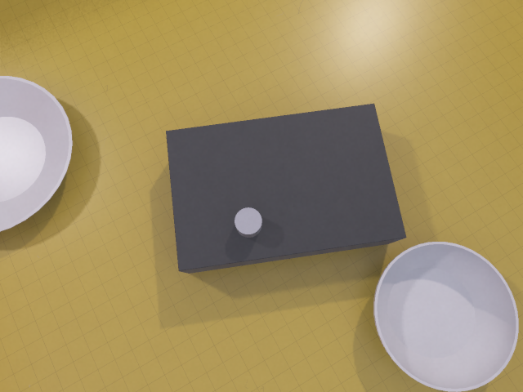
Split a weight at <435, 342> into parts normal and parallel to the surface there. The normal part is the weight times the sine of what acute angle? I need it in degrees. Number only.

90

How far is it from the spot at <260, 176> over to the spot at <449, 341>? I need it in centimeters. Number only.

21.3

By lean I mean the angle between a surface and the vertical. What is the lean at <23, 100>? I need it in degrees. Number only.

58

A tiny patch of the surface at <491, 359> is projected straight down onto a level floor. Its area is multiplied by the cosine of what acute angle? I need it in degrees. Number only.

64

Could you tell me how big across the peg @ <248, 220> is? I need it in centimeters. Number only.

2.1

